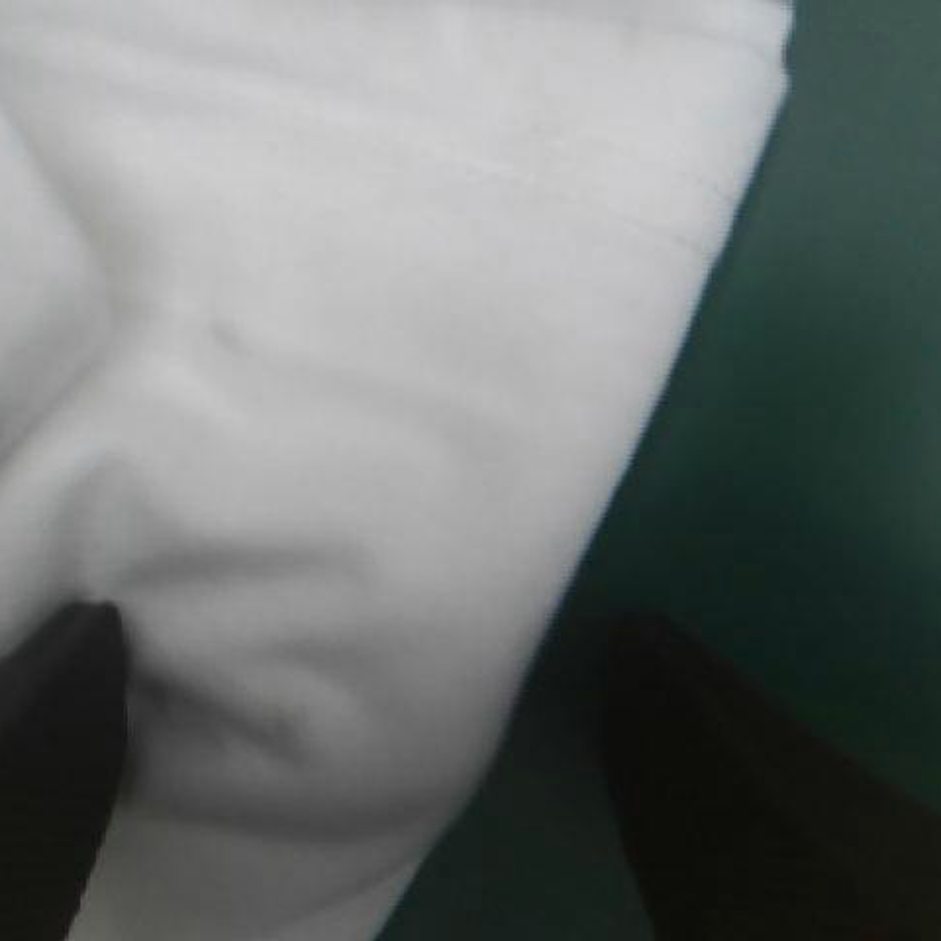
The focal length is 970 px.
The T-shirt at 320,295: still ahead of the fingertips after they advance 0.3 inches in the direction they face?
yep
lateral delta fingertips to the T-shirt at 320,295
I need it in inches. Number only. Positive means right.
-0.2
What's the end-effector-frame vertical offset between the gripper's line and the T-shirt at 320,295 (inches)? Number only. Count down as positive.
-1.8
